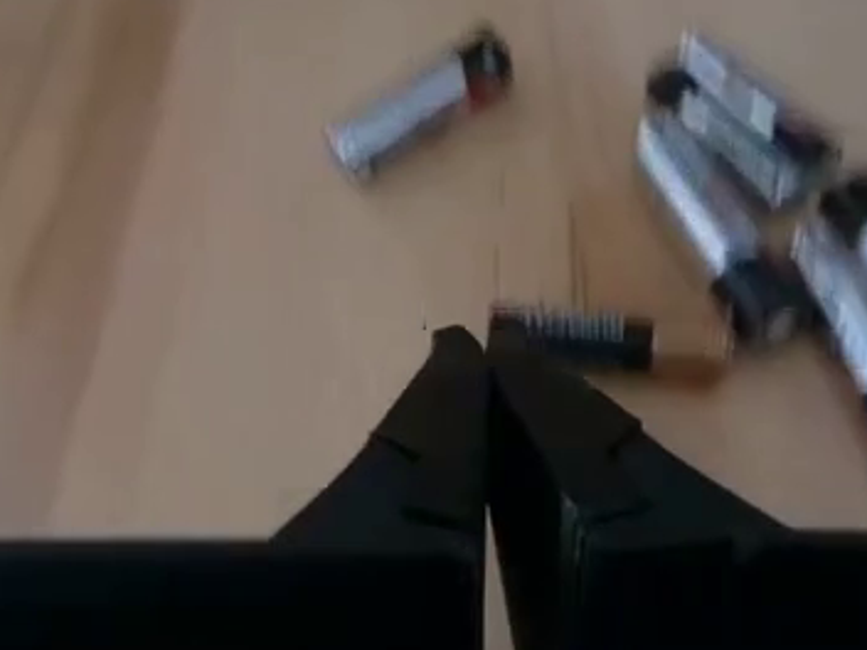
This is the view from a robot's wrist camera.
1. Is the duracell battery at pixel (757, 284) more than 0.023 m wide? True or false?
false
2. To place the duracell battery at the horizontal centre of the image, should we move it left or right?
left
